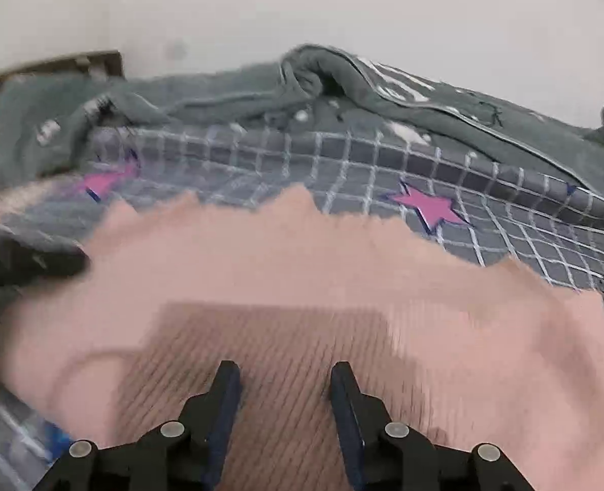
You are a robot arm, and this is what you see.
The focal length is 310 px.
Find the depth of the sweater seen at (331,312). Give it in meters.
0.163m

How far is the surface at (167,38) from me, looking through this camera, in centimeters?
85.0cm

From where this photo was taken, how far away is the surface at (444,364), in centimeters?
13.1cm

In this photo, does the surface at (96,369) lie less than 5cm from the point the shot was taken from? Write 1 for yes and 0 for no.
0

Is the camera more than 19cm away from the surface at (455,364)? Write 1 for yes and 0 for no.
0

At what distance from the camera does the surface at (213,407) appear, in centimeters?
8.1cm

